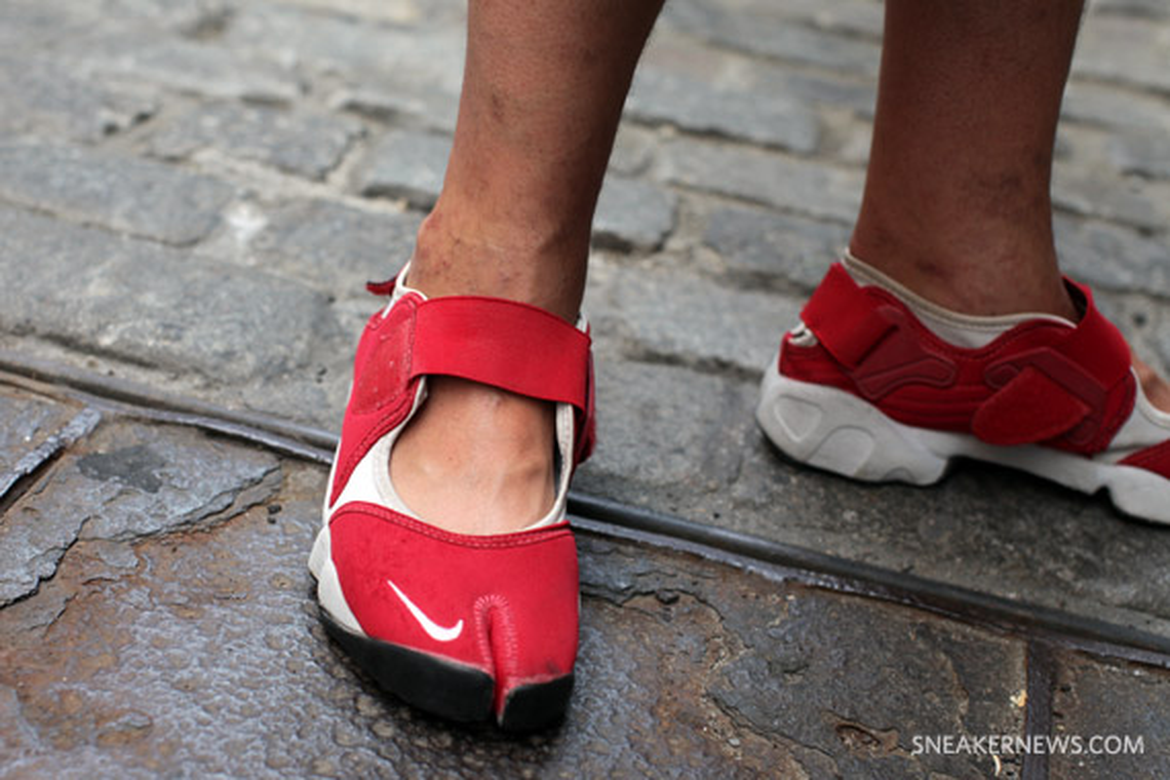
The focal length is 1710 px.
the red and white sneaker at x=430, y=571 depth value: 0.69 metres
the spot at pixel x=462, y=606 z distance from camera: 0.68 metres
sensor-to-spot at pixel x=296, y=659 distance: 0.70 metres
the spot at pixel x=526, y=522 camera distance: 0.72 metres
the spot at pixel x=795, y=501 depth value: 0.86 metres
distance the spot at pixel x=296, y=659 to the red and white sneaker at x=430, y=571: 0.07 metres
